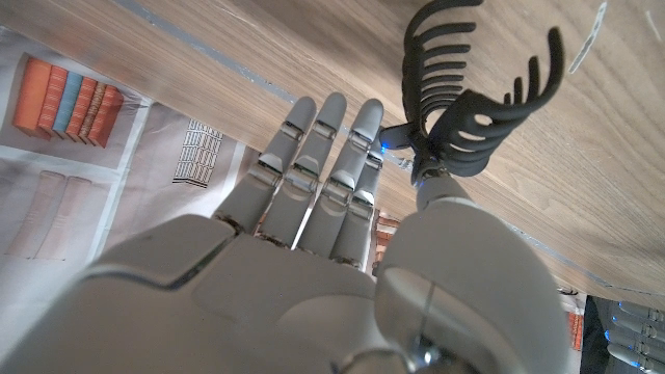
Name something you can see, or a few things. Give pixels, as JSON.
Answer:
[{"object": "clip", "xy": [467, 109]}]

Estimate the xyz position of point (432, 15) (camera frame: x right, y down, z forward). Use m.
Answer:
(0.055, -0.094, 0.131)

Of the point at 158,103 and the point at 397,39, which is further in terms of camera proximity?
the point at 158,103

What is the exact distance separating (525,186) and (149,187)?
1.940 feet

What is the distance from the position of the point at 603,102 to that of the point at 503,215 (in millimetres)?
251

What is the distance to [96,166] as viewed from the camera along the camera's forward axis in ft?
1.34

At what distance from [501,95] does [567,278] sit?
0.70 meters

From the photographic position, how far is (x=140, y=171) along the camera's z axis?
1.413 feet

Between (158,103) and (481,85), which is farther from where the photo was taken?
(158,103)

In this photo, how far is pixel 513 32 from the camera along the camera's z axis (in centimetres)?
12.6

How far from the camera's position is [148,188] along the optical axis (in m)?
0.43

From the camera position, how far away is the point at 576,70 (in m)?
0.13

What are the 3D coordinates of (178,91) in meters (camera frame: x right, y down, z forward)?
(-0.238, -0.144, 0.348)

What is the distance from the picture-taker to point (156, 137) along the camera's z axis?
443 millimetres

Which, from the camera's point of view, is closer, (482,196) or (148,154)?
(482,196)

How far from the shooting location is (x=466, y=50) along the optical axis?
139mm

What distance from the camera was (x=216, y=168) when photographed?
47.2 centimetres

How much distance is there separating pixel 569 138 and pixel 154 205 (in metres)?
0.58
